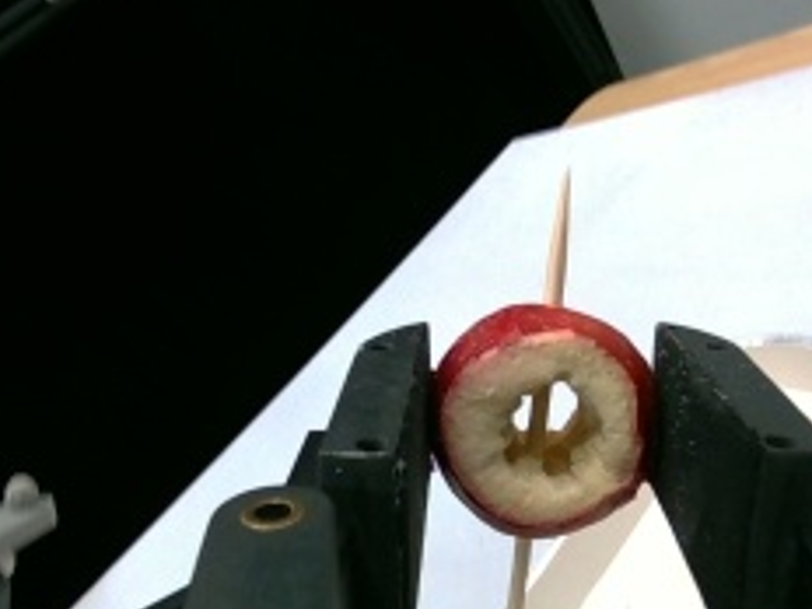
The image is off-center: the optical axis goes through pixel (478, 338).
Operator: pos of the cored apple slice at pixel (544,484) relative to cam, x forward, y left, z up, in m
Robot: [0.083, -0.007, -0.016]
